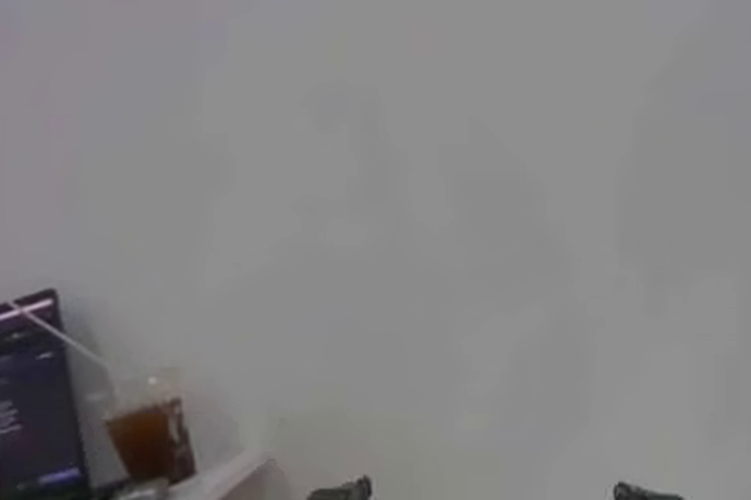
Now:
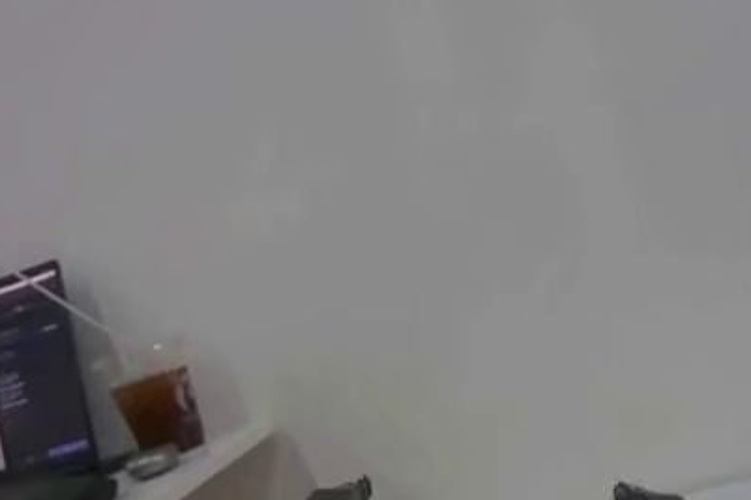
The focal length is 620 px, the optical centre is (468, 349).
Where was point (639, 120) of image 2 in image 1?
[630, 169]
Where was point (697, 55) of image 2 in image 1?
[687, 108]
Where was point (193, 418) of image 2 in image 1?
[185, 450]
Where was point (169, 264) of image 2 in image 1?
[166, 296]
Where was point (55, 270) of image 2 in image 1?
[52, 299]
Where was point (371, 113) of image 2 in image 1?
[370, 154]
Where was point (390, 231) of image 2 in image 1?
[385, 269]
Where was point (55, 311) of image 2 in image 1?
[51, 340]
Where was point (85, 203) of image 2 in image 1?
[85, 233]
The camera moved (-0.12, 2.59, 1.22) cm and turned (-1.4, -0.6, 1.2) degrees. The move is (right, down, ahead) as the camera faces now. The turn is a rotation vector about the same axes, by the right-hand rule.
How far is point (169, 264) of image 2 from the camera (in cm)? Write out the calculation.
Same point in image 1: (166, 296)
Lens distortion: small
Without the rotation = (166, 296) rotated by (1.4, 0.6, -1.2) degrees = (172, 287)
Parallax in y = 287 - 264 = 23 px
Pixels from centre = 287 - 349 = -62 px
Depth = (focal length * move down - pixels from centre * move ahead) / parallax = (620 * 2.59 - (-62) * 1.22) / 23 = (1605.8 - (-75.64)) / 23 = 1681.44 / 23 = 73.1 cm
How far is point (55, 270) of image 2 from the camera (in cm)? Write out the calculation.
Same point in image 1: (52, 299)
Lens distortion: small
Without the rotation = (52, 299) rotated by (1.4, 0.6, -1.2) degrees = (59, 293)
Parallax in y = 293 - 270 = 23 px
Pixels from centre = 293 - 349 = -56 px
Depth = (focal length * move down - pixels from centre * move ahead) / parallax = (620 * 2.59 - (-56) * 1.22) / 23 = (1605.8 - (-68.32)) / 23 = 1674.12 / 23 = 72.8 cm
